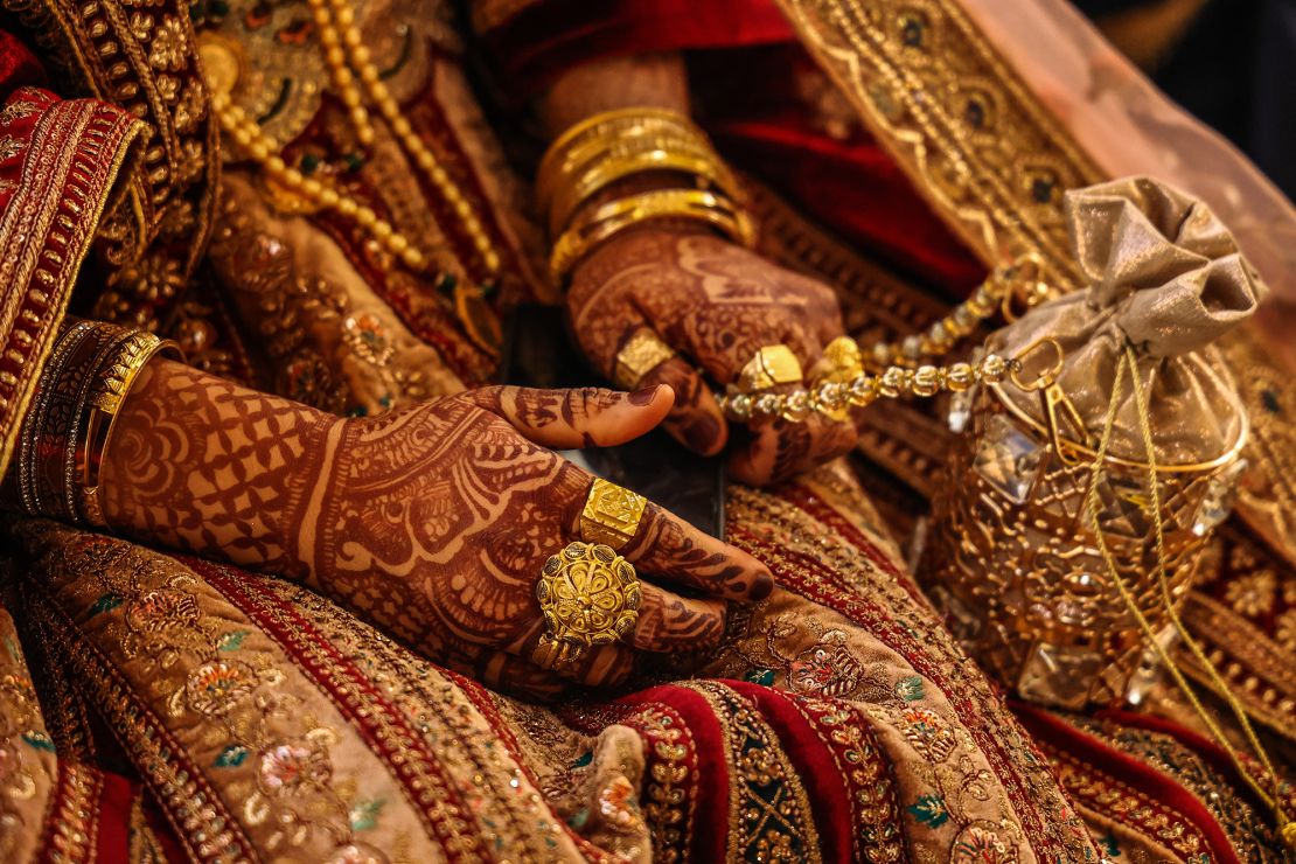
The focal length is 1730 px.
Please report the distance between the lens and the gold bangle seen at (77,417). 51.4 cm
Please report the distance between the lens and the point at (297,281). 63.3 cm
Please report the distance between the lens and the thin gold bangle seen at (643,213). 64.8 cm
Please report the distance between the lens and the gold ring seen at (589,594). 51.5 cm
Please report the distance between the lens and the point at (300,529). 52.5 cm
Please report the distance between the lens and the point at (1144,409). 56.8 cm
